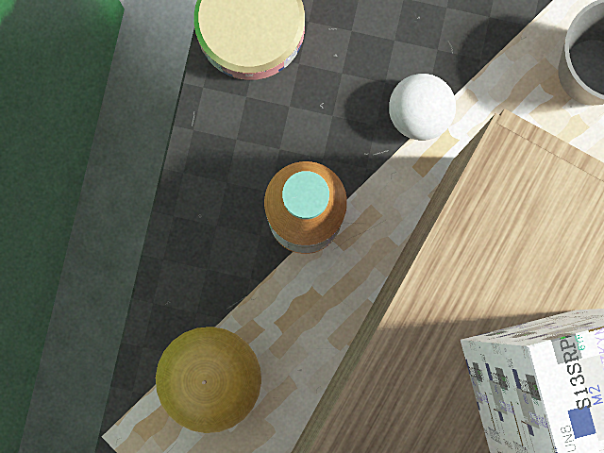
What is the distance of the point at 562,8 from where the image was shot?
950mm

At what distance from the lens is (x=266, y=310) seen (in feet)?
3.052

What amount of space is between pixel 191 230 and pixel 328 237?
0.154 m

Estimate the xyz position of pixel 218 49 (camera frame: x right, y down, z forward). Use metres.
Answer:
(-0.063, -0.134, 0.912)

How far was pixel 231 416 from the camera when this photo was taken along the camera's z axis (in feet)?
2.840

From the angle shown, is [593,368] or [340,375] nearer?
[593,368]

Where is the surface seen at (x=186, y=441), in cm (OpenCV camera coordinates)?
(-8.9, 16.5, 92.2)

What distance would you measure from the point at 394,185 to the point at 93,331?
817 mm

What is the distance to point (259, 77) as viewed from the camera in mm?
936

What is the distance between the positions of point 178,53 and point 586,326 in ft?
3.996

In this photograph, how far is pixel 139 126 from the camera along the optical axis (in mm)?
1675

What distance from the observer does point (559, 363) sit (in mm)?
505

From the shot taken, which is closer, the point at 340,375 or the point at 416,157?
the point at 340,375

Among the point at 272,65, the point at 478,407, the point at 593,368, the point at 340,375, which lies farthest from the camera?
the point at 272,65

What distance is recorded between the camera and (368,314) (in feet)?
2.978

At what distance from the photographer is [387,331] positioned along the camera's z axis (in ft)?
2.359

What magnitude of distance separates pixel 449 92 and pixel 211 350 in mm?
263
